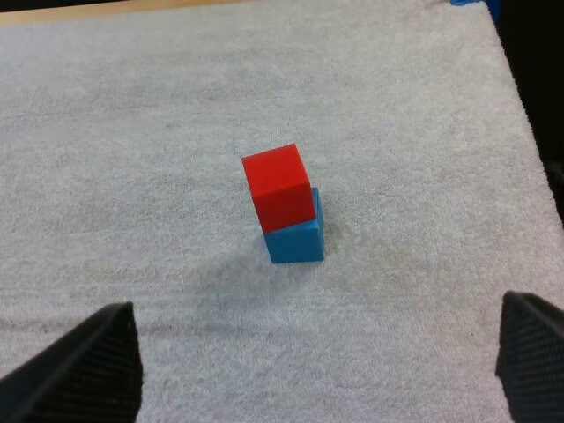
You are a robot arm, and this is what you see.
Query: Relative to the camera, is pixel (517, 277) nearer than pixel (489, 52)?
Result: yes
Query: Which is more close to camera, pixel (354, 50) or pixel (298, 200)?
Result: pixel (298, 200)
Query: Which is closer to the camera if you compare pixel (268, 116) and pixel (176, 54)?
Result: pixel (268, 116)
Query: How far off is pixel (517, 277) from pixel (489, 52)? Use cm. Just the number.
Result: 27.7
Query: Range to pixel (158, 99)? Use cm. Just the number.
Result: 56.4
